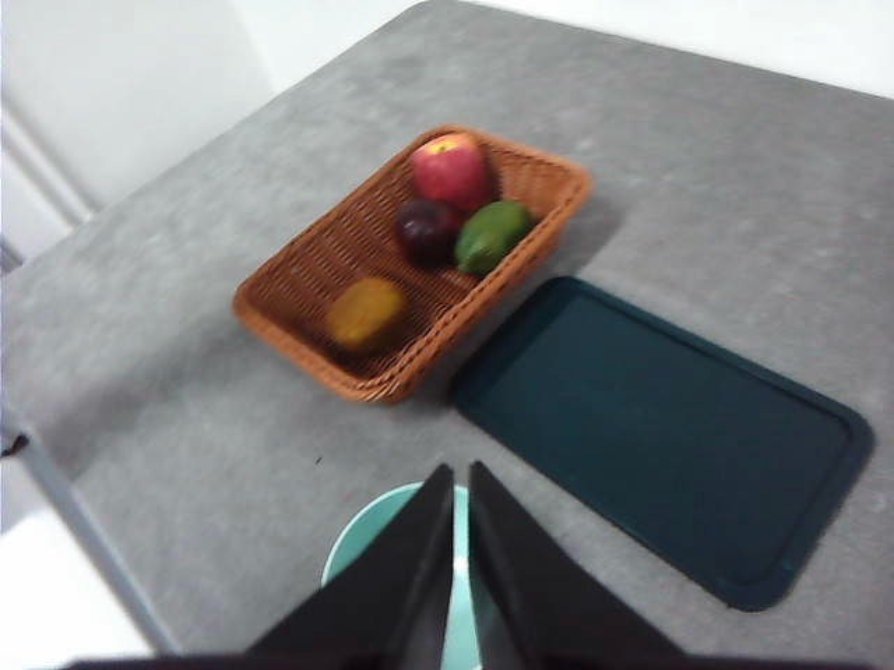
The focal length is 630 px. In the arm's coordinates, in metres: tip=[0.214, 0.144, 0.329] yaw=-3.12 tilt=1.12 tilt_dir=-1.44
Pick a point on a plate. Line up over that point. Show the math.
Plate: pixel (664, 426)
Going straight down, the gripper lands: below the picture
Gap right in the picture: about 0.086 m
Gap up in the picture: about 0.195 m
Picture right, in the arm's axes = (cos(yaw), sin(yaw)) = (cos(-3.12), sin(-3.12)) = (-1.000, -0.022)
Picture up, in the arm's axes = (-sin(yaw), cos(yaw)) = (0.022, -1.000)
Move = gap right * picture right + gap up * picture up = 0.086 * (-1.000, -0.022) + 0.195 * (0.022, -1.000) = (-0.082, -0.197) m
New position = tip + move = (0.214, 0.144) + (-0.082, -0.197) = (0.132, -0.053) m
Distance to move = sqrt((-0.082)^2 + (-0.197)^2) = 0.213 m
Lined up before the move (within 0.02 m)? 0.213 >= 0.02, so no
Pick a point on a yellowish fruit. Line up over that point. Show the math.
Yellowish fruit: pixel (366, 311)
Going straight down, the gripper lands: below the picture
Gap right in the picture: about -0.127 m
Gap up in the picture: about 0.294 m
Picture right, in the arm's axes = (cos(yaw), sin(yaw)) = (cos(-3.12), sin(-3.12)) = (-1.000, -0.022)
Picture up, in the arm's axes = (-sin(yaw), cos(yaw)) = (0.022, -1.000)
Move = gap right * picture right + gap up * picture up = -0.127 * (-1.000, -0.022) + 0.294 * (0.022, -1.000) = (0.133, -0.291) m
New position = tip + move = (0.214, 0.144) + (0.133, -0.291) = (0.347, -0.147) m
Distance to move = sqrt(0.133^2 + (-0.291)^2) = 0.320 m
Lined up before the move (within 0.02 m)? 0.320 >= 0.02, so no
